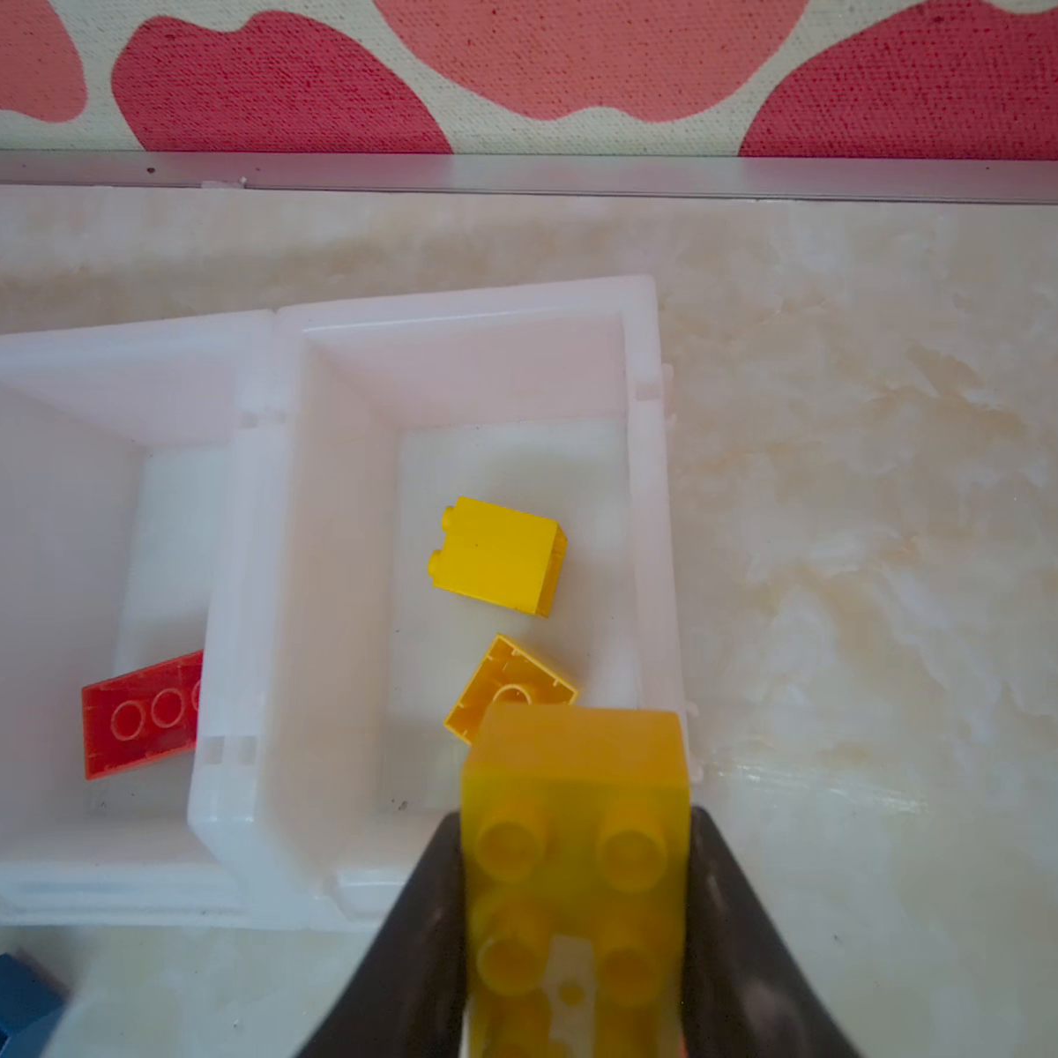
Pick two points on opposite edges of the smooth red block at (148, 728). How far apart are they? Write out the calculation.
Real size: about 3.1 cm
Edge pixels: (131, 672), (158, 759)
Size in pixels = sqrt((158 - 131)^2 + (759 - 672)^2) = 91 px
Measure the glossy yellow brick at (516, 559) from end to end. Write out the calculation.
Real size: about 4.2 cm
Edge pixels: (445, 541), (559, 571)
Size in pixels = sqrt((559 - 445)^2 + (571 - 541)^2) = 118 px
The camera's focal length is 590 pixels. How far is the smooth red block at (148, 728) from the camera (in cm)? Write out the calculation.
Distance from the camera = focal length * real size / size in pixels = 590 * 3.1 / 91 = 20.1 cm
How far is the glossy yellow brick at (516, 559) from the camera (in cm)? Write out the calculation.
Distance from the camera = focal length * real size / size in pixels = 590 * 4.2 / 118 = 21.0 cm
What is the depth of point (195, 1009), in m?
0.218
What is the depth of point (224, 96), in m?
0.293
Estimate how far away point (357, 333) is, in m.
0.186
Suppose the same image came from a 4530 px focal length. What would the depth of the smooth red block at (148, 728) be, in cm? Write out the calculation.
Distance from the camera = focal length * real size / size in pixels = 4530 * 3.1 / 91 = 154.3 cm
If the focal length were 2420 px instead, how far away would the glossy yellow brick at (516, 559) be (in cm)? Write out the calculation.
Distance from the camera = focal length * real size / size in pixels = 2420 * 4.2 / 118 = 86.1 cm
